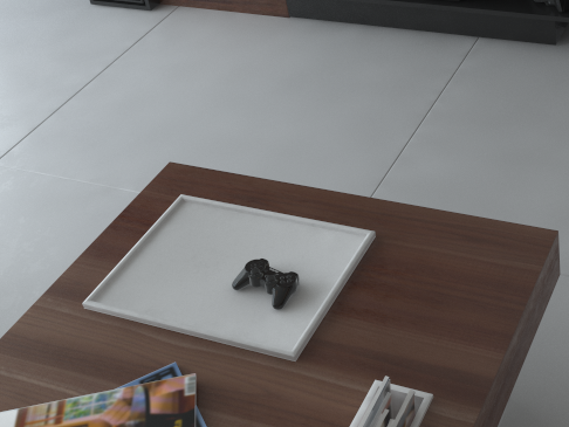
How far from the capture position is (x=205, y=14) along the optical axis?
3.36 meters

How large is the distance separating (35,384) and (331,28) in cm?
175

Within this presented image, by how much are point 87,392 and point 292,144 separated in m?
1.17

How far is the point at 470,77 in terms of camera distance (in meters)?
2.79

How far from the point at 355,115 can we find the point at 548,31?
61cm

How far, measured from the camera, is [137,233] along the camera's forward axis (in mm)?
1945

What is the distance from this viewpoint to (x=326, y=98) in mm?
2835

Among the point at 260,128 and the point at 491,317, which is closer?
the point at 491,317

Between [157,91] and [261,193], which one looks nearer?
[261,193]

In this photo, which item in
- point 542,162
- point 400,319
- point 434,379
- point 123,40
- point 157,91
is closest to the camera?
point 434,379

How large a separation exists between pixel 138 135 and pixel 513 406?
1374 millimetres

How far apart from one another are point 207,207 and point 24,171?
3.33 ft

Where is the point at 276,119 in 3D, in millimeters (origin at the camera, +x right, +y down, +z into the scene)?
(-20, -253, 2796)

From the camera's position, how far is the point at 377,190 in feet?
8.12

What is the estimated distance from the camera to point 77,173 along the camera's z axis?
2.76 m

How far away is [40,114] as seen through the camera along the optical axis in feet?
9.96

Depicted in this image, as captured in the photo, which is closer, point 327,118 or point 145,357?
point 145,357

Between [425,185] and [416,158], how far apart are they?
0.11m

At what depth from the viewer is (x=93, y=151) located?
2.83 m

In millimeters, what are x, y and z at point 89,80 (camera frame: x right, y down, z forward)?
(-579, -401, 3145)

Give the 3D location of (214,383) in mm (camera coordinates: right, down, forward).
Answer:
(-102, 253, 1620)

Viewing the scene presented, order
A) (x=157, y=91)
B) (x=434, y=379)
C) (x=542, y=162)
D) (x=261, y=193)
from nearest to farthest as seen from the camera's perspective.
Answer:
(x=434, y=379)
(x=261, y=193)
(x=542, y=162)
(x=157, y=91)

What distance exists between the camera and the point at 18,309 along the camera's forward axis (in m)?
2.38
